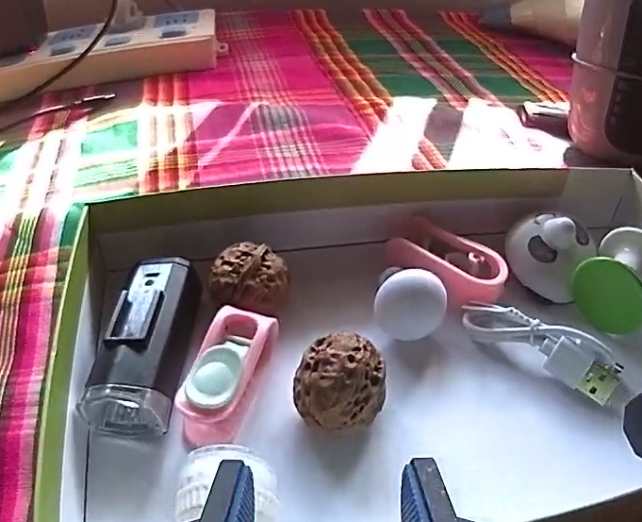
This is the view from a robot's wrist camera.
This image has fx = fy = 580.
Is it pixel (x=210, y=58) or pixel (x=381, y=179) that's closer to the camera? Answer: pixel (x=381, y=179)
If I'm looking through this camera, how far away is pixel (x=467, y=490)? Measure in inches. Answer: 6.3 inches
Which has more distance from the camera: pixel (x=606, y=181) or pixel (x=28, y=58)? Answer: pixel (x=28, y=58)
I'm wondering how far pixel (x=606, y=181) is from pixel (x=210, y=58). Measure in inches. Answer: 10.7 inches
Would you say pixel (x=579, y=321) sits under 6.2 inches away from the camera? Answer: no
Estimate, in the real 3D scene, the distance from pixel (x=579, y=321) to pixel (x=467, y=490). Measure in inches. Answer: 3.6 inches
Checking: how far is pixel (x=156, y=222) from my camera right now? Measure in inches. Answer: 8.6 inches
Judging from the image, how far is pixel (x=28, y=58) from pixel (x=156, y=222)? Measure in inches. Answer: 9.8 inches
